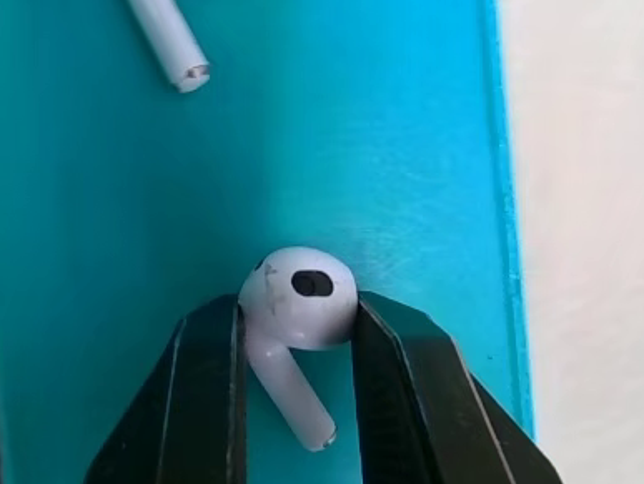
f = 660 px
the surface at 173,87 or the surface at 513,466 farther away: The surface at 173,87.
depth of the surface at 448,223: 11.0 cm.
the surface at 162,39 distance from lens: 9.4 cm.
